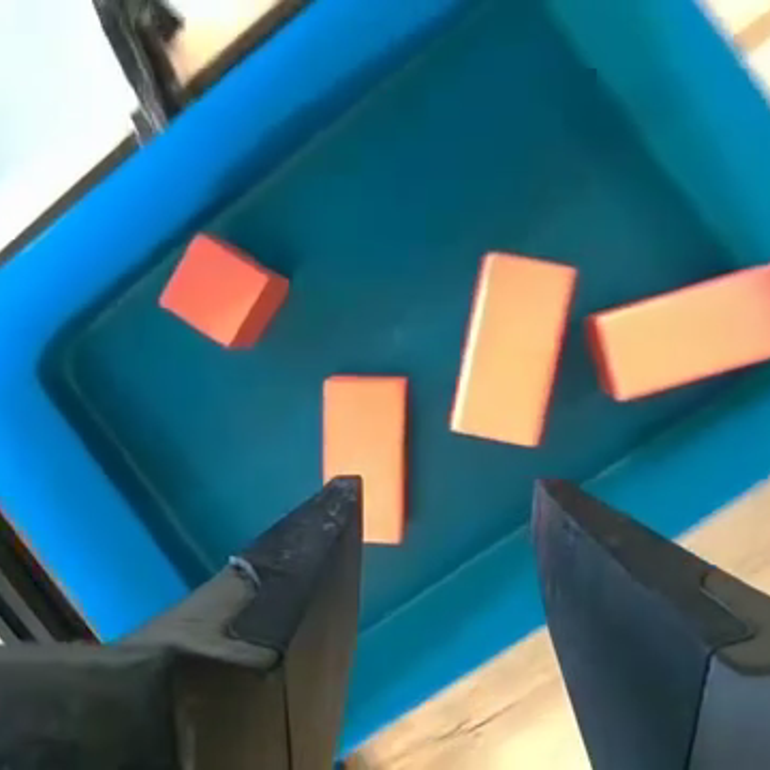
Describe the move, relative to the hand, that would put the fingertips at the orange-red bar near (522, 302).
I'd say 1.2 inches right, 0.2 inches up and 5.0 inches forward.
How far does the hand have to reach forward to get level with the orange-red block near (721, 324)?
4.8 inches or so.
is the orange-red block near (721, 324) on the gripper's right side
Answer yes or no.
yes
